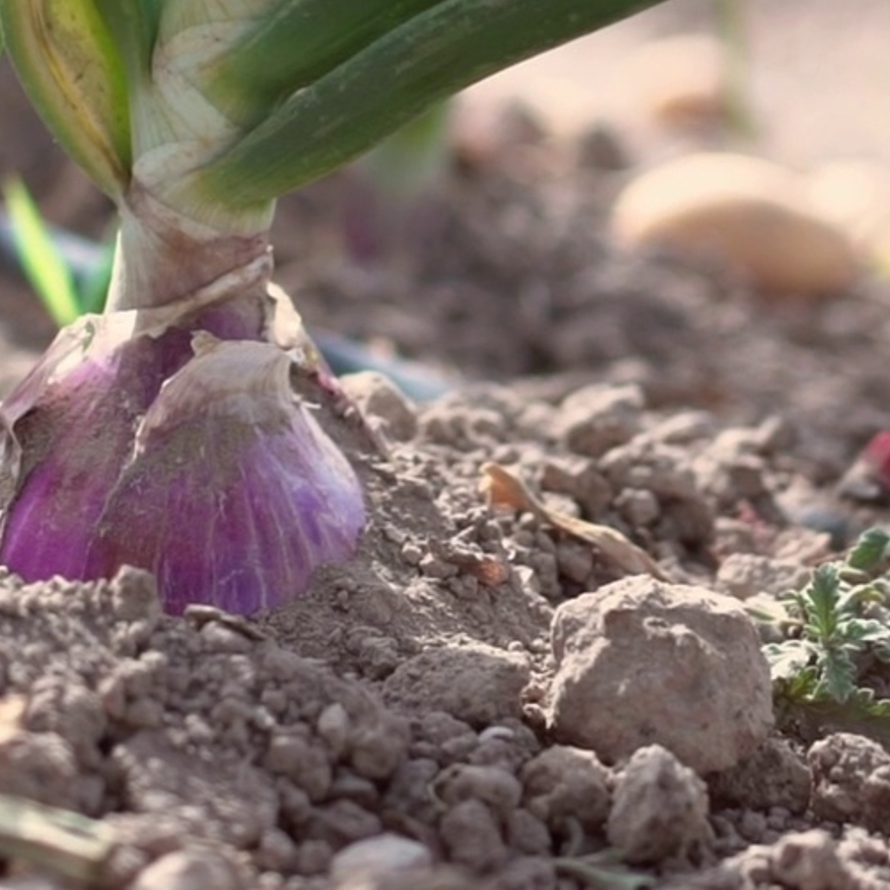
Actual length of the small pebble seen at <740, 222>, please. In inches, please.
A ruler laid along the small pebble seen at <740, 222> would read about 2.7 inches.
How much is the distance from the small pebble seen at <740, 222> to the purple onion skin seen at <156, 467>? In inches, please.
Taking depth into account, the small pebble seen at <740, 222> and the purple onion skin seen at <156, 467> are 18.1 inches apart.
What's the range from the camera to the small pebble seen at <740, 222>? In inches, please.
The small pebble seen at <740, 222> has a depth from the camera of 37.7 inches.
